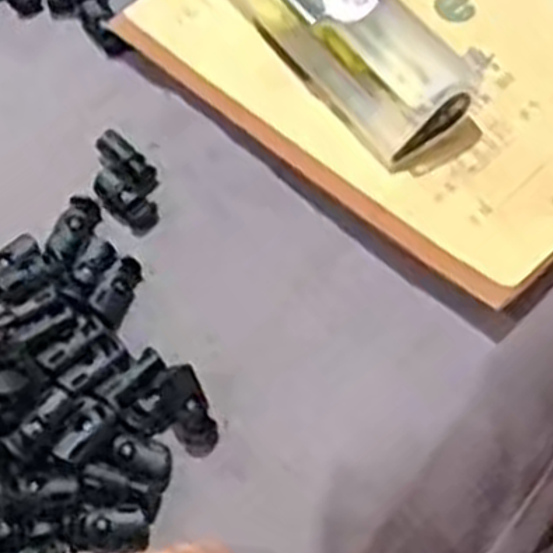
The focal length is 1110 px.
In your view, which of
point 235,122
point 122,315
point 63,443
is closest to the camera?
point 63,443

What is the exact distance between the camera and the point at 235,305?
42.3 cm

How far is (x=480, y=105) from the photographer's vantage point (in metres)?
0.457

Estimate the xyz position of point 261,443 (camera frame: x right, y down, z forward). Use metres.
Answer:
(-0.006, 0.059, 0.396)

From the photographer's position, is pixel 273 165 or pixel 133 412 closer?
pixel 133 412

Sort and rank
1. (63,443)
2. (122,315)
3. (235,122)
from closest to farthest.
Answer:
(63,443) < (122,315) < (235,122)

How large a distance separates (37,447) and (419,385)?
13.8 cm

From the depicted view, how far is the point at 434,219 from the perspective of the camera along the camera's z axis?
1.405ft

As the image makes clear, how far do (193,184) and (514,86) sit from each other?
13.8 cm

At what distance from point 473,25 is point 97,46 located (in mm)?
163

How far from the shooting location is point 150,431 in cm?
38.9

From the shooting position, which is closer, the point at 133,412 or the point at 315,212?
the point at 133,412

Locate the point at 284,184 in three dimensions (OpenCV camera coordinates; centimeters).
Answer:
(0.3, -3.7, 44.8)

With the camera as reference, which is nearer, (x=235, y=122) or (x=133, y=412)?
(x=133, y=412)

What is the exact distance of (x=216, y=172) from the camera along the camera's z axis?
1.489 ft

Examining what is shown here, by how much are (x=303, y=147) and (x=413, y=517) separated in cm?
15.0

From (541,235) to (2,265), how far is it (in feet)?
0.671

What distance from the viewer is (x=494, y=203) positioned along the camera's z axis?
431 mm

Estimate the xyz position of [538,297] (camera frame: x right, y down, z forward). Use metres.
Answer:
(0.097, 0.008, 0.417)

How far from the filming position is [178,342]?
412mm

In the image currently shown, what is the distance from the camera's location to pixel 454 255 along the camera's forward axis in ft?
1.367

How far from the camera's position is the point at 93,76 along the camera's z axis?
47.7 centimetres

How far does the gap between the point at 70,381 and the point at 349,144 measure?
0.474ft
